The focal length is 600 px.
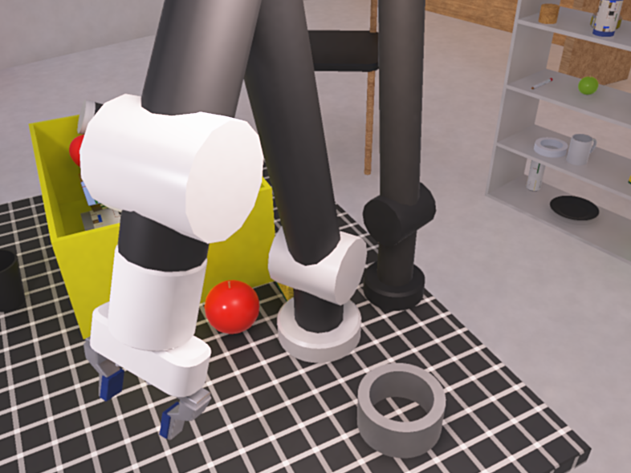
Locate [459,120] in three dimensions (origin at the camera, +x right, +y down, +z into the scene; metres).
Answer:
(0.685, -0.551, 2.864)

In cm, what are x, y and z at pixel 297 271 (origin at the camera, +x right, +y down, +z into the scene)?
(-2.3, 4.4, 75.1)

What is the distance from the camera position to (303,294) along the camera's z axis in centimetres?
78.2

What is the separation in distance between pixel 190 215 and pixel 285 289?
0.516 metres

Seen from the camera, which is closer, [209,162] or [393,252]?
[209,162]

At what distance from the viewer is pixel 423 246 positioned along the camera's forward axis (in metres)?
2.043

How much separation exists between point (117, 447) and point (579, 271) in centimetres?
162.4

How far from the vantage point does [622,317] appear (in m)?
1.745

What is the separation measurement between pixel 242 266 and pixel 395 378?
0.985 ft

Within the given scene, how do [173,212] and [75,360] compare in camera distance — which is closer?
[173,212]

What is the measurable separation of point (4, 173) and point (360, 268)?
220.8 centimetres

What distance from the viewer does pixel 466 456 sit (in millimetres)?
694

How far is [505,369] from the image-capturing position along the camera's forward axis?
31.50 inches

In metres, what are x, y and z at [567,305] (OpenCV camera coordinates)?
(0.750, 0.206, 1.789)

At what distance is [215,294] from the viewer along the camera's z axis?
0.833 meters

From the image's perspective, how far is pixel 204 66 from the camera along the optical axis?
0.418 meters

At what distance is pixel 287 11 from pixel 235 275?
0.492m

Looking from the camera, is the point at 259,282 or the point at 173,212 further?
the point at 259,282

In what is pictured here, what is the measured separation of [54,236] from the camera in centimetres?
77.2

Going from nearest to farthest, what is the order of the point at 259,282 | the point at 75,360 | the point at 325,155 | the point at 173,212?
the point at 173,212 → the point at 325,155 → the point at 75,360 → the point at 259,282

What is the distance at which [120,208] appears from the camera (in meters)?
0.438

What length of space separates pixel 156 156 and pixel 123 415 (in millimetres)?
467

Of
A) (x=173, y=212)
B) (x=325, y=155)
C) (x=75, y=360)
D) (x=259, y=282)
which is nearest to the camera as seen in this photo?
(x=173, y=212)
